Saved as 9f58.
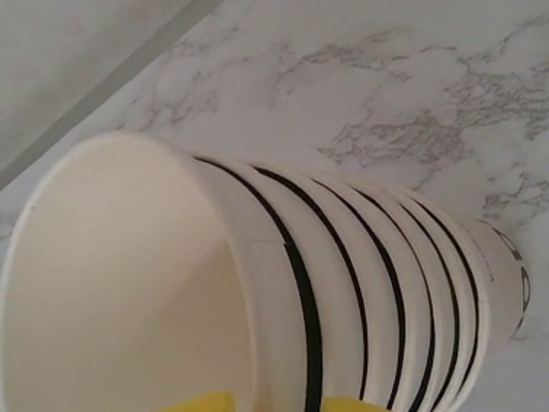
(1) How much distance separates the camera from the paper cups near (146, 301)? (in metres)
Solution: 0.154 metres
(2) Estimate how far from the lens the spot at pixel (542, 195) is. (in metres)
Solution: 0.260 metres
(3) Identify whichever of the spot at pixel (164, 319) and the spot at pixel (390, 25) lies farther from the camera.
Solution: the spot at pixel (390, 25)
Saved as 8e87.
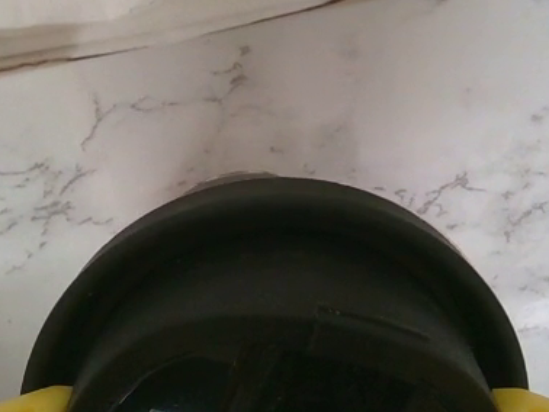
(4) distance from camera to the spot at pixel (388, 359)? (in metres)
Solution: 0.082 metres
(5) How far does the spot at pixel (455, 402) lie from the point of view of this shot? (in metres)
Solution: 0.084 metres
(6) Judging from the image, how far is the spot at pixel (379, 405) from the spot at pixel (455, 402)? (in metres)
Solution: 0.011 metres
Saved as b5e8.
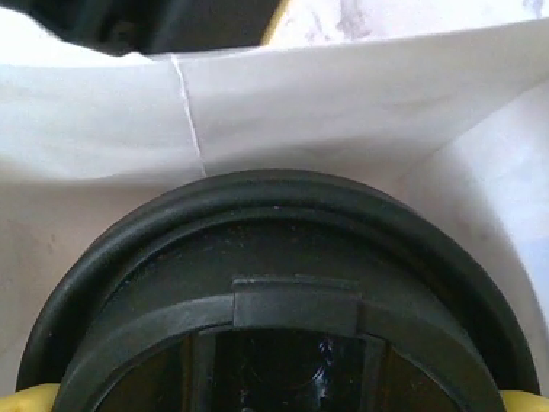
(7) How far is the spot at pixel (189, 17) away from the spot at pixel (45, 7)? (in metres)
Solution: 0.032 metres
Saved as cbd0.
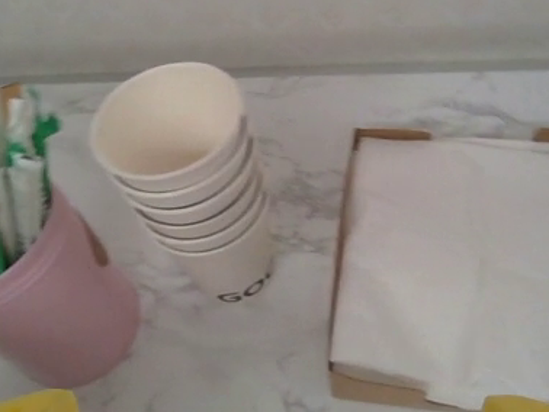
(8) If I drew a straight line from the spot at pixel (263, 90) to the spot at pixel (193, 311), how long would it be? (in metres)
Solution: 0.248 metres
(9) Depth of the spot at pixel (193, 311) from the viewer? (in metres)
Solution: 0.463 metres
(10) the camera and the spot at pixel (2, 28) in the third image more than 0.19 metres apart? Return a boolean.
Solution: true
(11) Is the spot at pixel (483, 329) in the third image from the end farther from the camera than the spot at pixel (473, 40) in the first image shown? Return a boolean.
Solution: false
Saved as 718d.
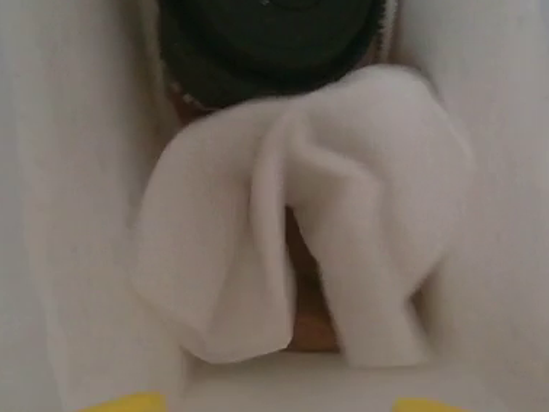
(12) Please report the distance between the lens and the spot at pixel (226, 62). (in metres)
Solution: 0.197 metres
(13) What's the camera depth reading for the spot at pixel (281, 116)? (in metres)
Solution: 0.203 metres
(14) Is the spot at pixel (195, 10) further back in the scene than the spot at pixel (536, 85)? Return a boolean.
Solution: true
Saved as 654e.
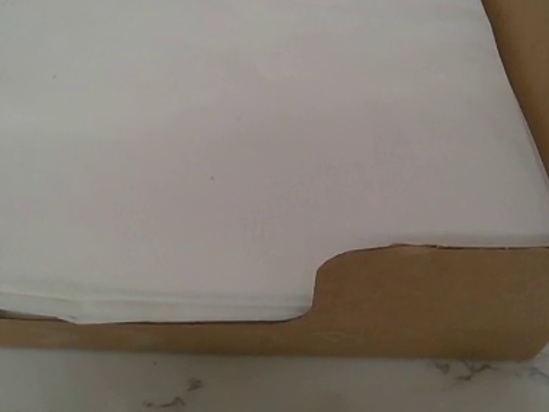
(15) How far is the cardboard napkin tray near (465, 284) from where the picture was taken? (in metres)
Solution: 0.119 metres
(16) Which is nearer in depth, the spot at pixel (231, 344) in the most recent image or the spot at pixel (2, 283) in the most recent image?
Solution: the spot at pixel (2, 283) in the most recent image
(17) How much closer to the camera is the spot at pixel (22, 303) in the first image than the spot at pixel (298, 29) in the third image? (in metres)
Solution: 0.212 metres
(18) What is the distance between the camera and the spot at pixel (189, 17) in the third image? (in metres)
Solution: 0.134 metres
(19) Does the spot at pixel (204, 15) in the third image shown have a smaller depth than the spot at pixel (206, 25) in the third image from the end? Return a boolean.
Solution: true
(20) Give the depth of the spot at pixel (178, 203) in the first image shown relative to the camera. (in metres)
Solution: 0.139 metres
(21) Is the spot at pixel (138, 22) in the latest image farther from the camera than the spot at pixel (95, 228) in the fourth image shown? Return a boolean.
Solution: false
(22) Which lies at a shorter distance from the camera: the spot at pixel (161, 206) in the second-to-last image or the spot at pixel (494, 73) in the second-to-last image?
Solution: the spot at pixel (494, 73) in the second-to-last image
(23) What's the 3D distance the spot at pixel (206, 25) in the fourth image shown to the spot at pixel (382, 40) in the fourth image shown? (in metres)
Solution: 0.183 metres
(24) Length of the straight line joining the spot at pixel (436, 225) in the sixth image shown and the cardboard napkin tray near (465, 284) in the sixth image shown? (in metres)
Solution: 0.016 metres
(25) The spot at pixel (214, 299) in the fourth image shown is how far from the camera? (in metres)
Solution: 0.466 metres
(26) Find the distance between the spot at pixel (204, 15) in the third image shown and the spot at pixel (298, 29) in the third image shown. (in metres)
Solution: 0.225 metres
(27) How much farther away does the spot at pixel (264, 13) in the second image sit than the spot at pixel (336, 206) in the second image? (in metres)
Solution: 0.070 metres
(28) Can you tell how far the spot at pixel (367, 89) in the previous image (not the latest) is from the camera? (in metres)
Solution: 0.204 metres
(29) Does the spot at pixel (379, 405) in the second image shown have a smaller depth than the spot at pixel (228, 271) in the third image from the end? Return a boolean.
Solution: true
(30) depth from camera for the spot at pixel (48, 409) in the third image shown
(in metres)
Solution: 0.083 metres
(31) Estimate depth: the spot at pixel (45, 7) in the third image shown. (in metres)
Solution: 0.122 metres
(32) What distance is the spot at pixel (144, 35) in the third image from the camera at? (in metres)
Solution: 0.134 metres
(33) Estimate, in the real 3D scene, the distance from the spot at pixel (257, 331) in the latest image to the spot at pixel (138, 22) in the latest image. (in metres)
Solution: 0.099 metres
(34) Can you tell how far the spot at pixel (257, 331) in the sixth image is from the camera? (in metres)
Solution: 0.140 metres
